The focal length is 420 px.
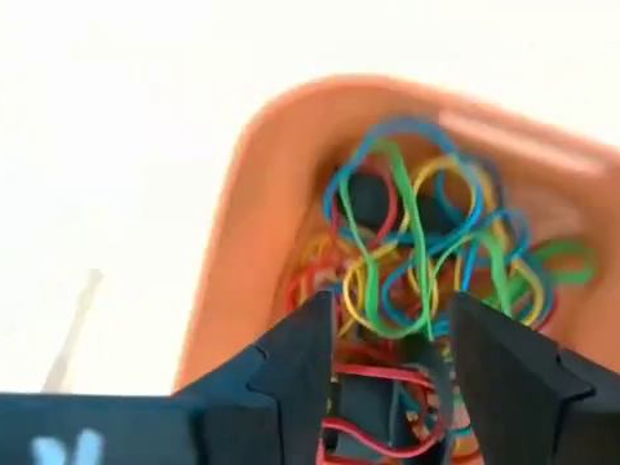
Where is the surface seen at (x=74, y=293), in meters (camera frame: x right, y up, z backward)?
(-0.126, -0.033, -0.232)

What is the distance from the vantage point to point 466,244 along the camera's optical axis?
0.153m

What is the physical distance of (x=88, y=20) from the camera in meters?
0.199

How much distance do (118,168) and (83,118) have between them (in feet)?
0.095

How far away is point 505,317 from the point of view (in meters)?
0.085

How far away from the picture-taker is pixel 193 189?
8.00 inches

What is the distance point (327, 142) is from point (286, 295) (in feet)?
0.256

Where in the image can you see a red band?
(376, 371)

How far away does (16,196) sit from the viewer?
0.749 feet

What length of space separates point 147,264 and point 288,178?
0.109 meters

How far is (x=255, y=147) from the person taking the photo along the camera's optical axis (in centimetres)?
11.2

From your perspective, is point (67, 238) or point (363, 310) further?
point (67, 238)

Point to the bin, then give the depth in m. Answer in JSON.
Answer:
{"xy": [246, 221], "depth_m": 0.131}

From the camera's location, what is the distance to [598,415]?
48 millimetres

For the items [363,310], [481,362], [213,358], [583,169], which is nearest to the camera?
[481,362]

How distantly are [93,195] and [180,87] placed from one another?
0.072 meters

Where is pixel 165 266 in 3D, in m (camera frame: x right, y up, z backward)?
(-0.072, -0.017, -0.215)

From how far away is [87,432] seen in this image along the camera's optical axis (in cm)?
3.7

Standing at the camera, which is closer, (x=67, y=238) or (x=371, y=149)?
(x=371, y=149)
